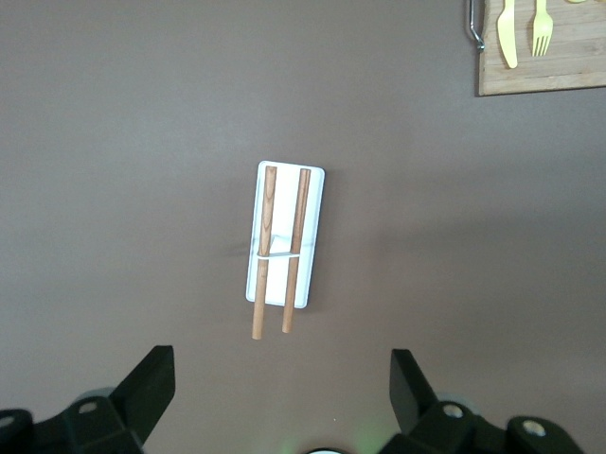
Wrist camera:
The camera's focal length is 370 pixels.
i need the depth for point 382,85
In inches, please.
Looks like 22.0 inches.
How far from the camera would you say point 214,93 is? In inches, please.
Roughly 22.5 inches.
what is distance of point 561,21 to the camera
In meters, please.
Around 0.519 meters.
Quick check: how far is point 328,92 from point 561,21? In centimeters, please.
About 34.3 centimeters.
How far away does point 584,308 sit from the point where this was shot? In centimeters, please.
The camera is 61.6 centimeters from point 584,308.
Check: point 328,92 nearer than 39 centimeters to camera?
No.
